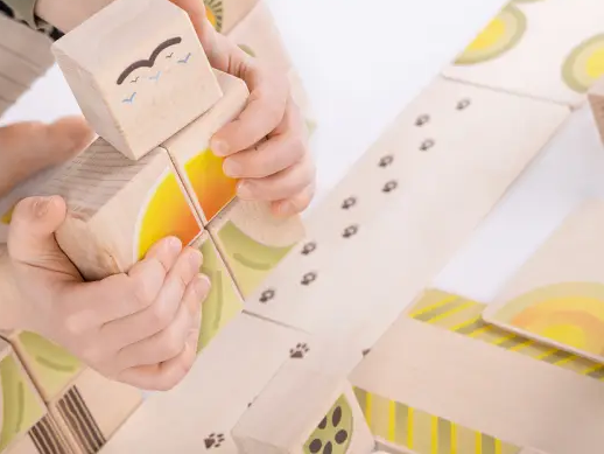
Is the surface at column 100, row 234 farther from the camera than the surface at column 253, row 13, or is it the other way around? the surface at column 253, row 13
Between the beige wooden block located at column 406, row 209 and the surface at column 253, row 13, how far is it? approximately 12cm
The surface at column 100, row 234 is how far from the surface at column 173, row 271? approximately 3cm
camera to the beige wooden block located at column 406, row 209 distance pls approximately 49cm
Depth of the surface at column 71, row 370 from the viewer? approximately 45cm
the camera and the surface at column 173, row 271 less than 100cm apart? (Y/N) Y
